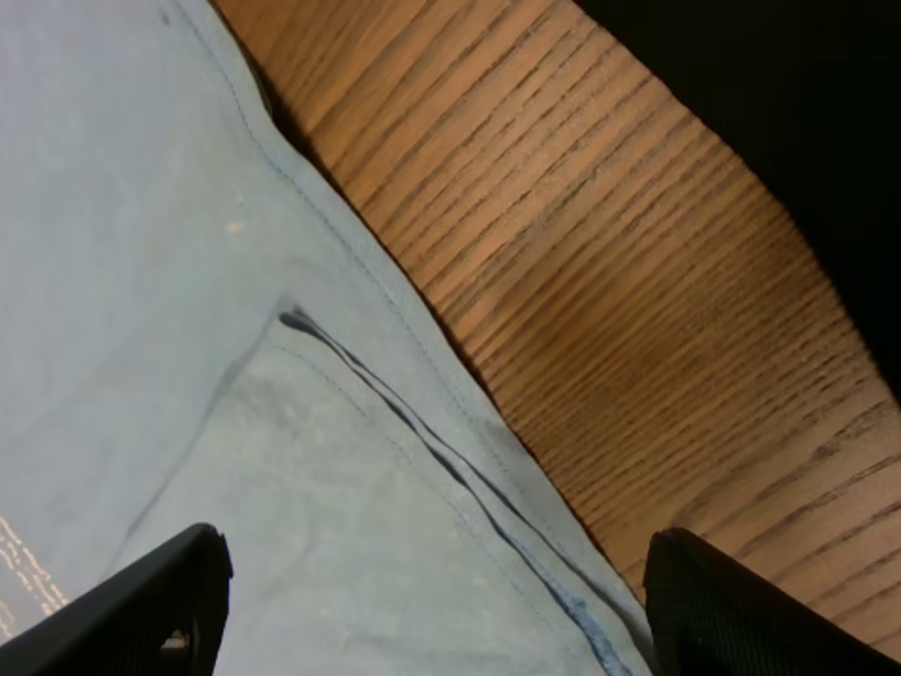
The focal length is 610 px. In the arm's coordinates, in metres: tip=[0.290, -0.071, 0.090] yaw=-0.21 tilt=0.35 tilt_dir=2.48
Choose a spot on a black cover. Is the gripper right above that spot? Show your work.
Black cover: at (868, 96)
Where the gripper would land: (539, 366)
Error right in the picture ≈ 0.072 m
Error up in the picture ≈ 0.075 m
Picture right, in the arm's axes = (cos(yaw), sin(yaw)) = (cos(-0.21), sin(-0.21)) = (0.978, -0.208)
Picture up, in the arm's axes = (-sin(yaw), cos(yaw)) = (0.208, 0.978)
Move = error right × picture right + error up × picture up = 0.072 × (0.978, -0.208) + 0.075 × (0.208, 0.978) = (0.086, 0.058) m
Target = tip + move = (0.290, -0.071) + (0.086, 0.058) = (0.376, -0.013) m
Length of the move = √(0.086² + 0.058²) = 0.104 m
Lined up (within 0.02 m)? 0.104 ≥ 0.02, so no
